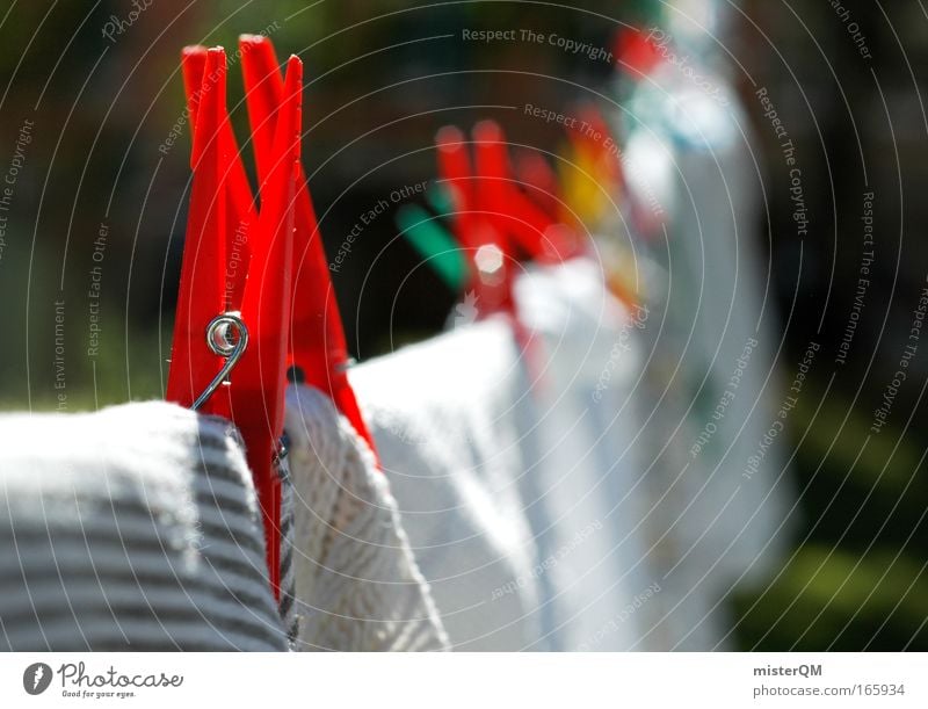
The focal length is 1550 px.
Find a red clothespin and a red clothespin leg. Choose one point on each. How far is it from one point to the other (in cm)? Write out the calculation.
Red clothespin: pixel (223, 289), depth ≈ 21.0 cm
Red clothespin leg: pixel (269, 316), depth ≈ 20.8 cm
Gap in the image plane ≈ 0.8 cm
Depth gap = 21.0 − 20.8 = 0.2 cm
Total distance = √(gap in the image plane² + depth gap²) = √(0.8² + 0.2²) = 0.8 cm
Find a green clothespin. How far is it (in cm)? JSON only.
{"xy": [434, 244], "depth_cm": 37.3}
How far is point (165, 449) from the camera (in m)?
0.20
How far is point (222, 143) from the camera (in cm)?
20.9
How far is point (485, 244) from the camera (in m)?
0.33
